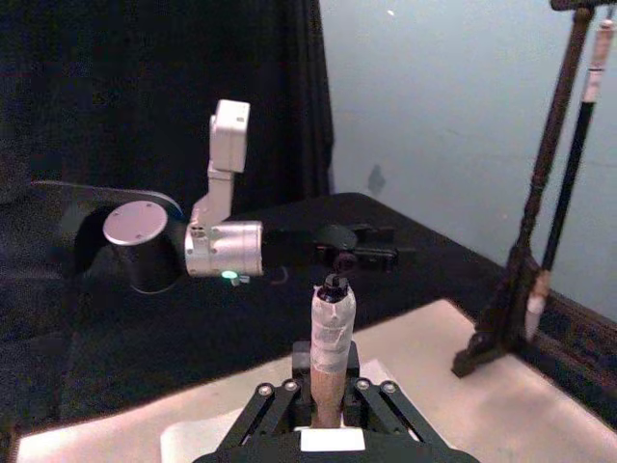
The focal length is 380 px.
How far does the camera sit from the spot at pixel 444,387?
Somewhere near 38.2 cm.
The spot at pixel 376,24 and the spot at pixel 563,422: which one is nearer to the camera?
The spot at pixel 563,422 is closer.
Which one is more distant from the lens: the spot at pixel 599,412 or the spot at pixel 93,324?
the spot at pixel 93,324
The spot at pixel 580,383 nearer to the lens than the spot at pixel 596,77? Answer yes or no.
no
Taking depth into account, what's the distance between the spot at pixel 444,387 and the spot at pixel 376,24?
It's about 64.9 cm.
